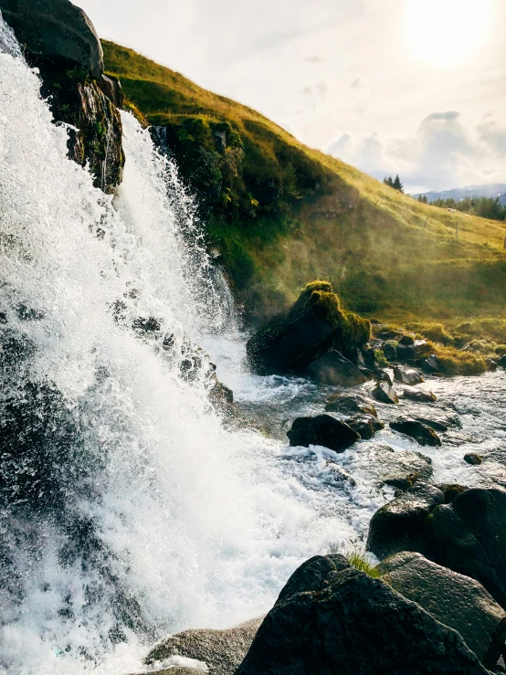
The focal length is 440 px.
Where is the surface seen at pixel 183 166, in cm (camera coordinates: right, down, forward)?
(-511, -1249, 3225)

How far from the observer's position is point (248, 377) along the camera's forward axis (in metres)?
23.7

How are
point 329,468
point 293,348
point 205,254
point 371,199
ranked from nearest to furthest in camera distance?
point 329,468 < point 293,348 < point 205,254 < point 371,199

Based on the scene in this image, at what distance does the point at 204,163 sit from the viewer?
33.0m

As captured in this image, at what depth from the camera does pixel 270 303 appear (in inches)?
1367

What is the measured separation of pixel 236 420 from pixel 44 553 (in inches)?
381

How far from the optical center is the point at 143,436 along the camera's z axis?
36.8ft

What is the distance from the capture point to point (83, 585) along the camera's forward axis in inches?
324

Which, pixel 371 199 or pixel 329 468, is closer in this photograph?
pixel 329 468

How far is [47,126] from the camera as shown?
44.7 ft

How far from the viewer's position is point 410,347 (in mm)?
31297

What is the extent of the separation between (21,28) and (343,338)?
21.0m

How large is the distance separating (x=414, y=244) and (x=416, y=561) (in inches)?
1869

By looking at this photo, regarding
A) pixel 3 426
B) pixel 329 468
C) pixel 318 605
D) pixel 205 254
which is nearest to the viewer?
pixel 318 605

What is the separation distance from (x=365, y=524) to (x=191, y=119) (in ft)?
107

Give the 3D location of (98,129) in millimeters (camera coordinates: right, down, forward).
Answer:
(-7076, -9518, 20156)

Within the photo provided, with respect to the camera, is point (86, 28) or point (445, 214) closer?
point (86, 28)

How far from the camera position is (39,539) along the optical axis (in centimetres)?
852

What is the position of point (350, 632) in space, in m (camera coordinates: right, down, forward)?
(1.15, 3.49, 5.22)

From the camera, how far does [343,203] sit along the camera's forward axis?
159 feet

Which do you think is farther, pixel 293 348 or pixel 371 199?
pixel 371 199

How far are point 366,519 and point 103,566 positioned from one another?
6875 millimetres

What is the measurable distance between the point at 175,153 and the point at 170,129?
228 centimetres
